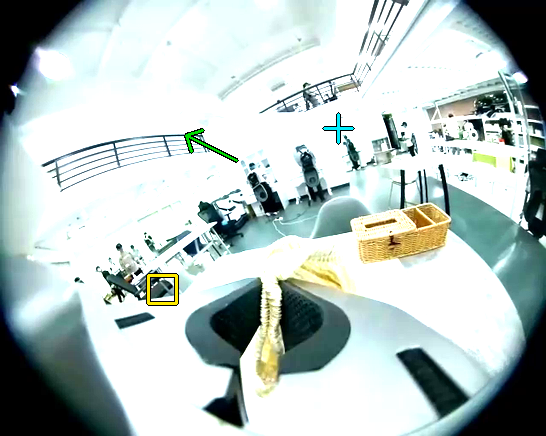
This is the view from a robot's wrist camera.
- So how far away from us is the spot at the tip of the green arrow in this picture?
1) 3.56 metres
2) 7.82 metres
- 1)
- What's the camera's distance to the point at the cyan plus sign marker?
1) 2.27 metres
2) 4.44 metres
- 2)
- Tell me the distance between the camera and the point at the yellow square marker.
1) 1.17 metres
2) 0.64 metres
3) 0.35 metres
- 1)
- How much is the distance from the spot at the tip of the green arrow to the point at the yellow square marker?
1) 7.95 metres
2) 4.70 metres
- 2)
